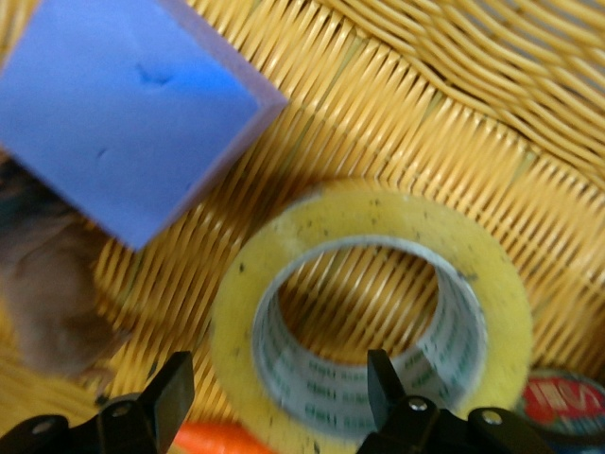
Question: If the red round lid located at <567, 408> were pushed straight away from the tape located at <237, 313>, which way would it move from the camera's view, left or right?
Answer: right

Question: If the image were spun half a turn in its own plane, would the tape located at <237, 313> lie to the right or left of the red round lid located at <567, 408>?
Answer: right

